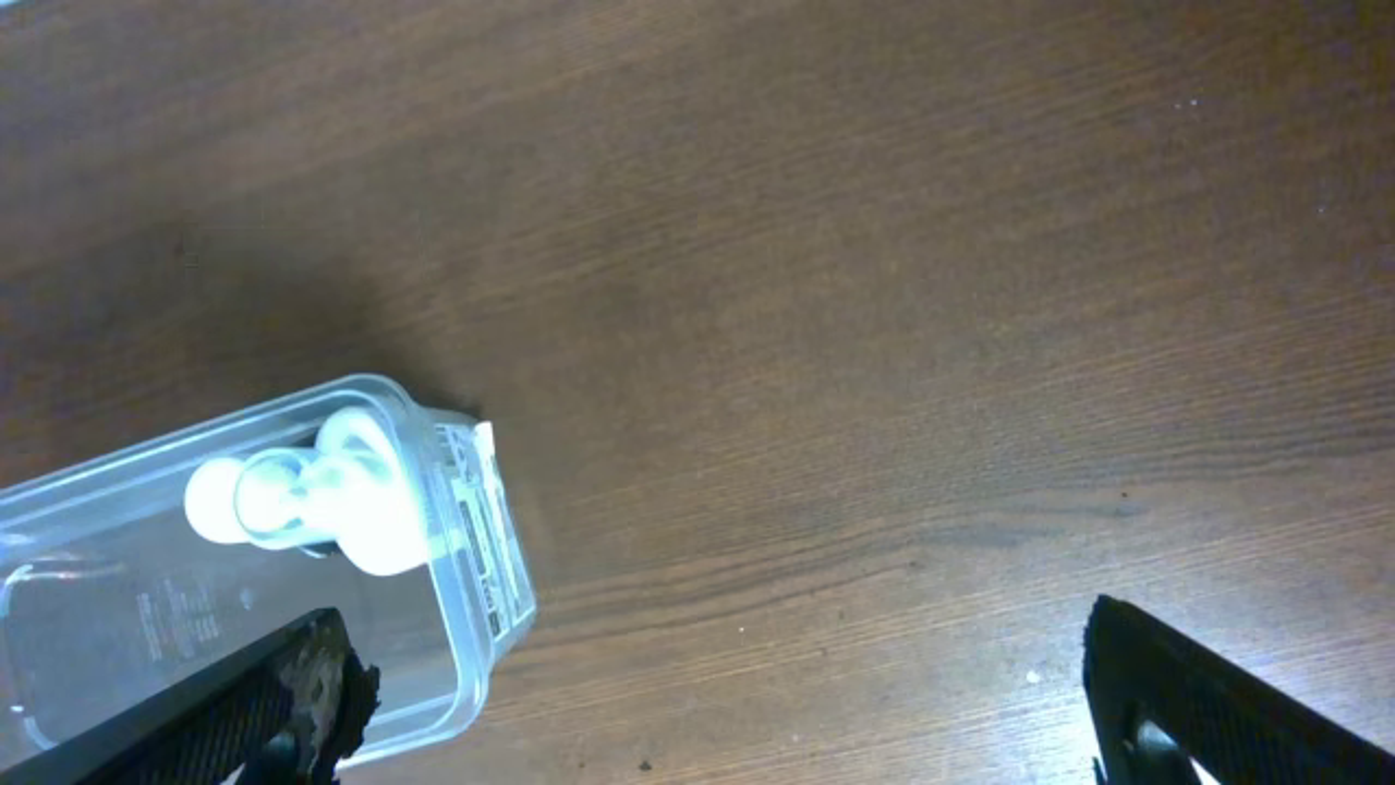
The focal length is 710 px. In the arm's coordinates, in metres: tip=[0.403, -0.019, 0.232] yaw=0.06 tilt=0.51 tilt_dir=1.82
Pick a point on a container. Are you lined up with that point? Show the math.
Container: at (138, 600)
Spot straight below the gripper: (748, 500)
Error right in the picture ≈ -0.319 m
Error up in the picture ≈ -0.057 m
Picture right, in the arm's axes = (cos(yaw), sin(yaw)) = (cos(0.06), sin(0.06)) = (0.998, 0.060)
Picture up, in the arm's axes = (-sin(yaw), cos(yaw)) = (-0.060, 0.998)
Move = error right · picture right + error up · picture up = -0.319 · (0.998, 0.060) + (-0.057) · (-0.060, 0.998) = (-0.315, -0.076) m
Goal = tip + move = (0.403, -0.019) + (-0.315, -0.076) = (0.088, -0.095) m
Distance to move = √((-0.315)² + (-0.076)²) = 0.324 m
Lined up (within 0.02 m)? 0.324 ≥ 0.02, so no
